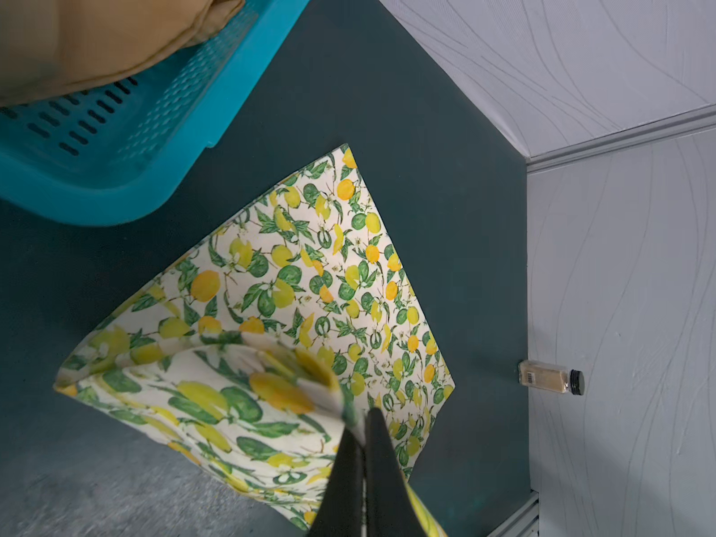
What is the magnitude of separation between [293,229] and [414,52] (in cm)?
34.5

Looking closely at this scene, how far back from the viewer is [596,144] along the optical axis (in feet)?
2.107

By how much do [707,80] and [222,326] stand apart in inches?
31.59

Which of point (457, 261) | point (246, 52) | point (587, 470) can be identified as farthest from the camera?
point (587, 470)

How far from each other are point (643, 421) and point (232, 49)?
2.630 ft

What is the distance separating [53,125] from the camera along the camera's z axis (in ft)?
0.606

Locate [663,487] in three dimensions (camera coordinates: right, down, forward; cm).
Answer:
(53.2, 35.5, 52.3)

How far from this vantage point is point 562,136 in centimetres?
65.4

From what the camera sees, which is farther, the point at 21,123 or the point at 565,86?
the point at 565,86

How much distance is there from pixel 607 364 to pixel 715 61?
1.653ft

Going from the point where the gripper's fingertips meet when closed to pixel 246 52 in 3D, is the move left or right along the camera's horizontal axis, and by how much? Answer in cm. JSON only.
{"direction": "left", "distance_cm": 6.4}

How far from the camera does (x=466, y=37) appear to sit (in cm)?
45.3

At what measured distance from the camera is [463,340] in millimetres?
486

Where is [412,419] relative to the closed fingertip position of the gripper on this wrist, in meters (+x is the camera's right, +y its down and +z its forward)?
(0.070, 0.133, 0.297)

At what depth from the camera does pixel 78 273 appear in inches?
7.68

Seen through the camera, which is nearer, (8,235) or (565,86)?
(8,235)

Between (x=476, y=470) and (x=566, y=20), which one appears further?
(x=476, y=470)

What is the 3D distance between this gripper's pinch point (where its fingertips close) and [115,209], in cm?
13.2

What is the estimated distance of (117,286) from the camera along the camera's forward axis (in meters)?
0.207

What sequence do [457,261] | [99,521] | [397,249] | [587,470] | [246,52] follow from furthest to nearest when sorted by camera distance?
1. [587,470]
2. [457,261]
3. [397,249]
4. [99,521]
5. [246,52]

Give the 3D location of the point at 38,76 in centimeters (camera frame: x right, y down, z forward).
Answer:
(-18.4, -10.3, 17.2)

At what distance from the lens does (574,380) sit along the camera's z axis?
55.2cm

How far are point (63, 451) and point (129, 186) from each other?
0.549 ft

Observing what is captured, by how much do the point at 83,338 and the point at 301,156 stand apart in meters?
0.220

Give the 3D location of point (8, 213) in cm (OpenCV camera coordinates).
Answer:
(-20.3, -3.0, 17.6)

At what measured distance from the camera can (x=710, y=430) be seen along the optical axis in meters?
0.490

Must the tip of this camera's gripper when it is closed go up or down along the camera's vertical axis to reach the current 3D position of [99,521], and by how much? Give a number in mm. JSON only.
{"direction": "down", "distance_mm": 101}
